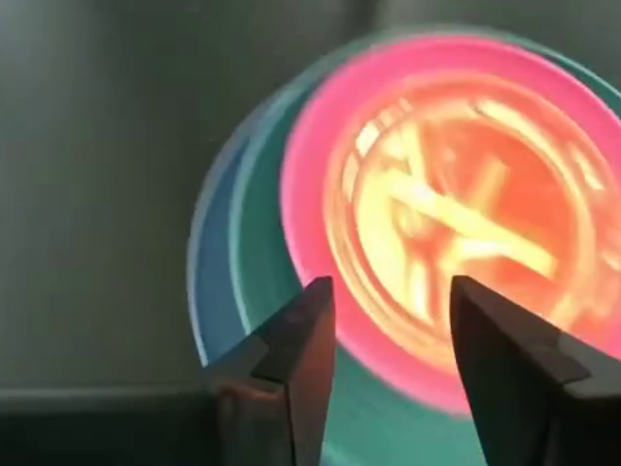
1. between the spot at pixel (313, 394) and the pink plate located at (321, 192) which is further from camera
The pink plate located at (321, 192).
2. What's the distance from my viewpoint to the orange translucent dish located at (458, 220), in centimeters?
21.9 centimeters.
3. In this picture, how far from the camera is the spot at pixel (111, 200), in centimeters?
25.5 centimeters.
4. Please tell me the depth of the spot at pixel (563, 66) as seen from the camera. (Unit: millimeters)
295 millimeters.
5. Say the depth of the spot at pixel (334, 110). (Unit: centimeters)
21.2 centimeters.
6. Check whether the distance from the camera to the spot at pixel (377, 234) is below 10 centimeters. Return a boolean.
False
